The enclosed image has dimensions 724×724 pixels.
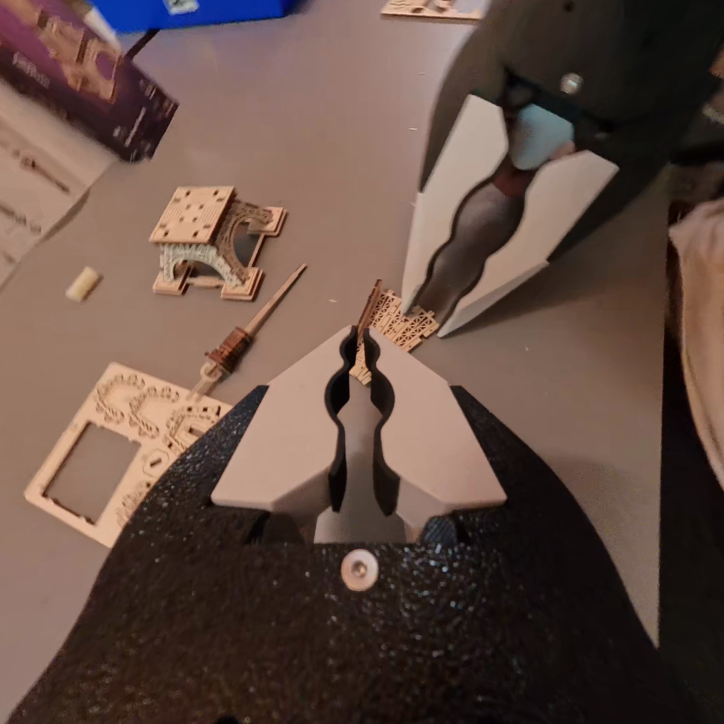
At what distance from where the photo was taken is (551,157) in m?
0.15

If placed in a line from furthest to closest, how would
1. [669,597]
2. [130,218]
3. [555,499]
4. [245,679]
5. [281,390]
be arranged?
1. [130,218]
2. [669,597]
3. [281,390]
4. [555,499]
5. [245,679]

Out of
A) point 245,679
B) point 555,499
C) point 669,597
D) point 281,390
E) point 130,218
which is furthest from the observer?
point 130,218

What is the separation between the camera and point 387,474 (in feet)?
0.23

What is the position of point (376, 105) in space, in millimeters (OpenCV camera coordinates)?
(14, -235, 278)

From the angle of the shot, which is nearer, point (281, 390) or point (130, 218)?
point (281, 390)

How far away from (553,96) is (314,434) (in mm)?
156

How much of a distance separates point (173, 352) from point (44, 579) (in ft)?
0.46

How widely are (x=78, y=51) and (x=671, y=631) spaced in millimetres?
577

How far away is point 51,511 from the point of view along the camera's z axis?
0.576 ft

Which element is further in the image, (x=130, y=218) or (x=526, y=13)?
(x=130, y=218)

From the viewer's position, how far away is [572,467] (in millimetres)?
147

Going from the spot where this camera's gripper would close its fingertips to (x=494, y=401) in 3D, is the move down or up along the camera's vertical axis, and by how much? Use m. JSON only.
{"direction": "down", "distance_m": 0.036}

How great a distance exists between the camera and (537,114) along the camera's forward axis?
0.14m

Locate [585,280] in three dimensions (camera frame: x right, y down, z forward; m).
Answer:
(0.135, -0.049, 0.184)

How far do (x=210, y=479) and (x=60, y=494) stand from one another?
7.58 inches

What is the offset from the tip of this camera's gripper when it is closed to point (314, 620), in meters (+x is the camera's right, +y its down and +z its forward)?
(-0.007, 0.052, -0.108)

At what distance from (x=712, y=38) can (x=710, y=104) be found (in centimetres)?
14.0

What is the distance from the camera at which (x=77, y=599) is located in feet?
0.52

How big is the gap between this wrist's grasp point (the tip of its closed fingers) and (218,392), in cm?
10.5

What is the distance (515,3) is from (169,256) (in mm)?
223

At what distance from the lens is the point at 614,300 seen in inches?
6.93

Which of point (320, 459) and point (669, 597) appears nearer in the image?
point (320, 459)

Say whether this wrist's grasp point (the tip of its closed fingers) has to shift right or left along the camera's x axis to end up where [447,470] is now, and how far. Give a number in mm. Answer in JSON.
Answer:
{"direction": "right", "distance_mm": 20}

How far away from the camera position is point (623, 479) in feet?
0.47

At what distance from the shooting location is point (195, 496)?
6.5cm

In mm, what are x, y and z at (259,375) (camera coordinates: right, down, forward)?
(-65, 9, 192)
